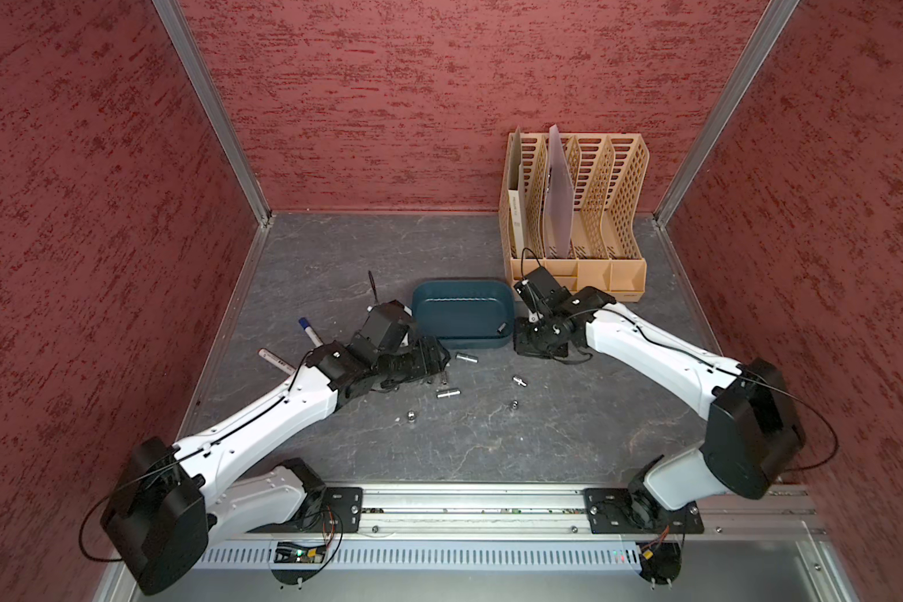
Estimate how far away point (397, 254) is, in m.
1.137
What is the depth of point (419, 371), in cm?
70.6
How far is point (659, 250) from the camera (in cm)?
116.7
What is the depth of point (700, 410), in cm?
47.4
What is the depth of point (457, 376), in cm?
92.1
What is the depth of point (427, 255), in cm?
113.9
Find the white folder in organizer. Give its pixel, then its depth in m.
(516, 204), 0.883 m
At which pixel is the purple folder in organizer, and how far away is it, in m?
(557, 238), 1.171 m
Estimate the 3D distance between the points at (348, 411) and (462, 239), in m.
0.539
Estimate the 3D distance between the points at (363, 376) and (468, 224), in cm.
70.7
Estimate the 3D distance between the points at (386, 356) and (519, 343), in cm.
24.9
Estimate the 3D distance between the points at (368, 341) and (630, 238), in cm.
76.9
